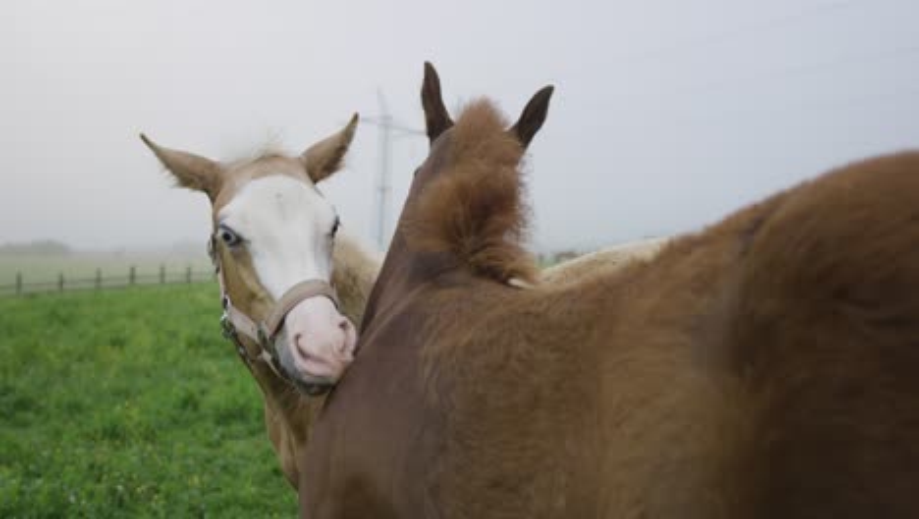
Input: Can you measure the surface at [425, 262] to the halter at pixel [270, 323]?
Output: 0.43 m
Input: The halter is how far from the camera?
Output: 1.64 m
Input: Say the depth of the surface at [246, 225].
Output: 1.73 m
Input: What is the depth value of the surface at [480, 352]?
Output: 1.14 m
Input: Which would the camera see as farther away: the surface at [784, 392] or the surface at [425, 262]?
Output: The surface at [425, 262]
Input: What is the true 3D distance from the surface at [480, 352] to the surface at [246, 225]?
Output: 0.71 m
